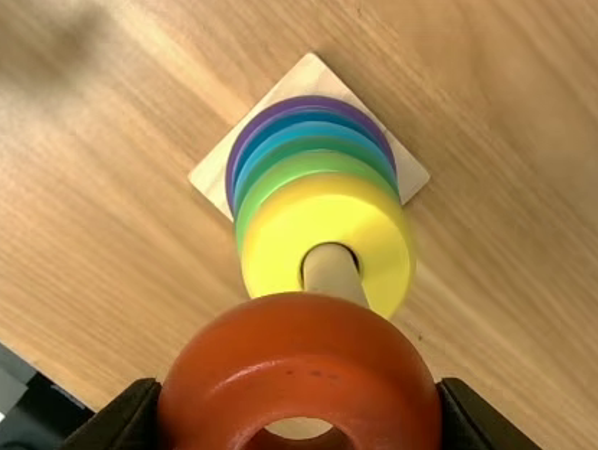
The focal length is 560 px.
Depth comparison between the peg and point (84,62): which is farther? Reply in plain English.
Point (84,62) is more distant.
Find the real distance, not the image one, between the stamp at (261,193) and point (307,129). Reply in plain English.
No stamp in view, so I can't say.
